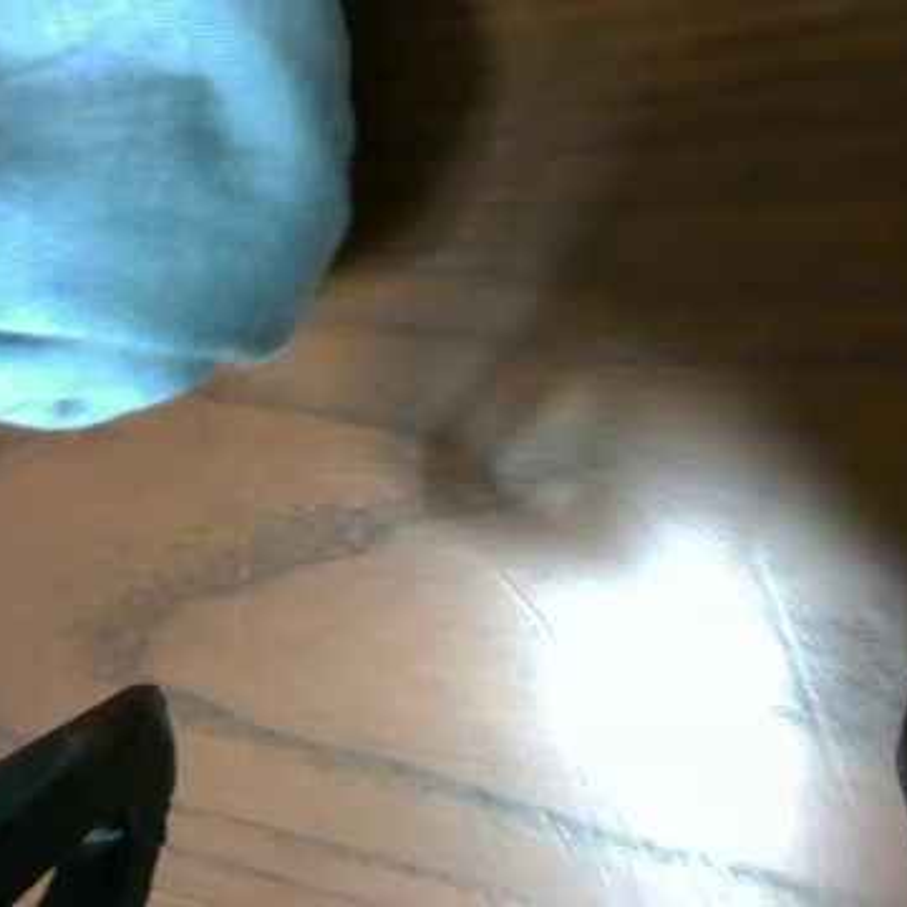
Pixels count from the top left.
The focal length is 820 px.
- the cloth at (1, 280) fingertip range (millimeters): 78
